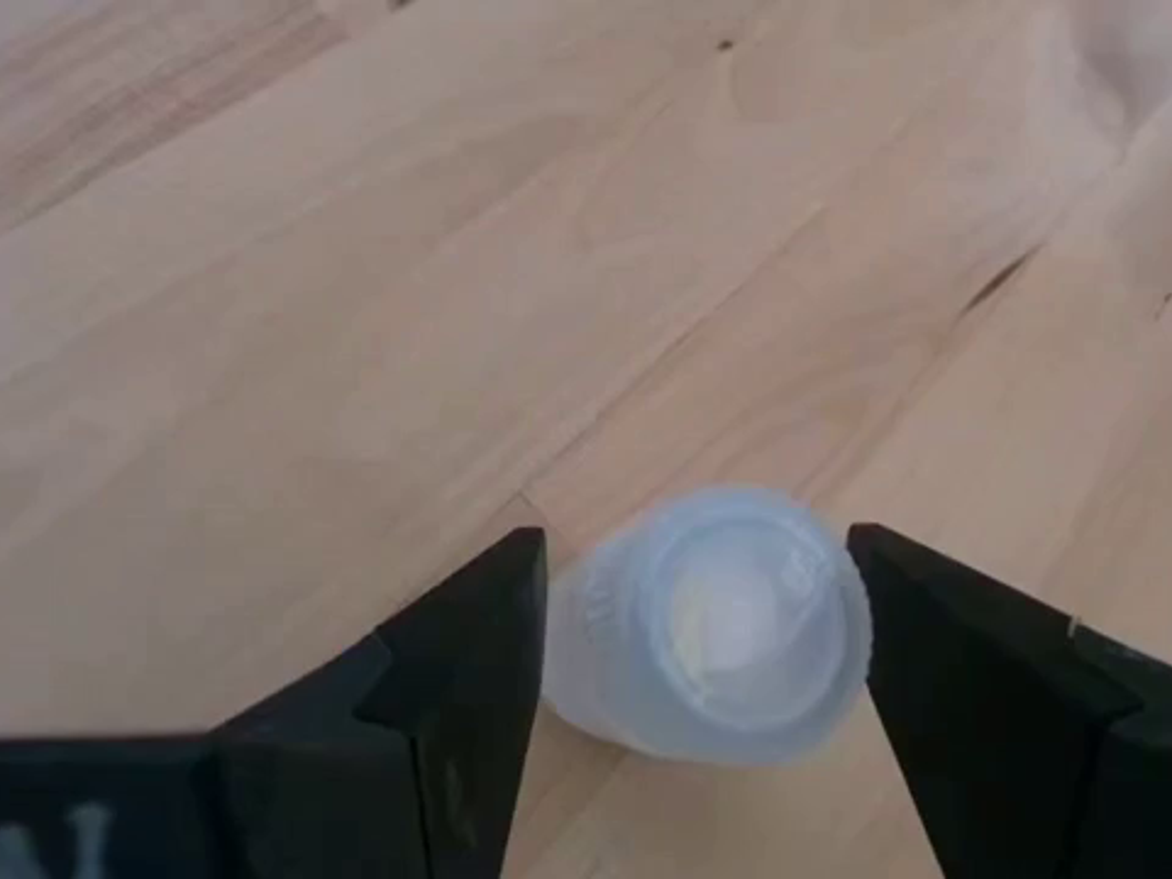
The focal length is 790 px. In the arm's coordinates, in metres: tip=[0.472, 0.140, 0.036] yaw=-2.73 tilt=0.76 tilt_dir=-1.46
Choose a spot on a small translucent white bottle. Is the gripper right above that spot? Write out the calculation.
Small translucent white bottle: pixel (701, 621)
Going straight down, the gripper lands at: (711, 568)
Gap right in the picture ≈ -0.007 m
Gap up in the picture ≈ -0.009 m
Picture right, in the arm's axes = (cos(yaw), sin(yaw)) = (cos(-2.73), sin(-2.73)) = (-0.916, -0.400)
Picture up, in the arm's axes = (-sin(yaw), cos(yaw)) = (0.400, -0.916)
Move = gap right × picture right + gap up × picture up = -0.007 × (-0.916, -0.400) + (-0.009) × (0.400, -0.916) = (0.003, 0.011) m
Goal = tip + move = (0.472, 0.140) + (0.003, 0.011) = (0.475, 0.151) m
Distance to move = √(0.003² + 0.011²) = 0.011 m
Lined up (within 0.02 m)? 0.011 < 0.02, so yes
